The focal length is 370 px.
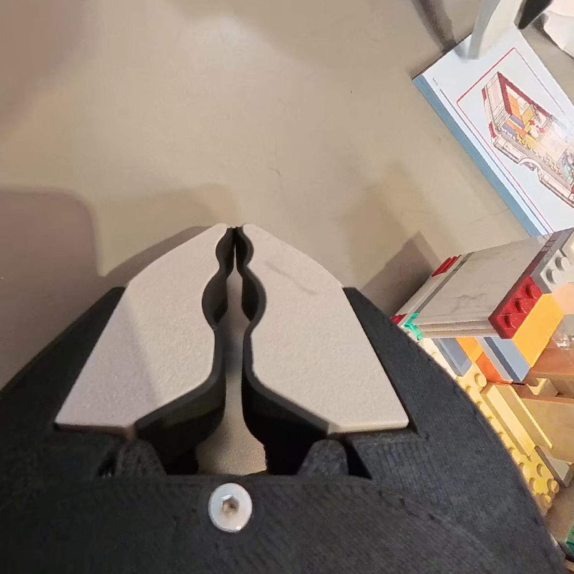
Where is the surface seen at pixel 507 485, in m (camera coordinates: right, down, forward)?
(0.032, 0.029, 0.064)

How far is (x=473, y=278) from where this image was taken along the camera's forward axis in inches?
6.32

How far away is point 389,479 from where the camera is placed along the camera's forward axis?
0.062m

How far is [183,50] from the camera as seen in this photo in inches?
6.08

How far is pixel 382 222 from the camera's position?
195 millimetres

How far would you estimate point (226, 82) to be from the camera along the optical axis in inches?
6.42

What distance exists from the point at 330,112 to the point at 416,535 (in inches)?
7.29

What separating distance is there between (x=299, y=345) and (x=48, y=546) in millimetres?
52

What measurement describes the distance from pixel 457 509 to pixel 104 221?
0.129m

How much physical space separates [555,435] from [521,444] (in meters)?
0.013

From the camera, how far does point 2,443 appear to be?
0.190 ft

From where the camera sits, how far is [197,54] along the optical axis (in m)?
0.158

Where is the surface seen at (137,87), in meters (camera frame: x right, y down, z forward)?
(-0.064, -0.086, 0.142)

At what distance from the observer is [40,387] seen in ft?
0.219

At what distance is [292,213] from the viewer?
0.558ft

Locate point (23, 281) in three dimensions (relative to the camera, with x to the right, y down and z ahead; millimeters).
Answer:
(-90, -2, 115)
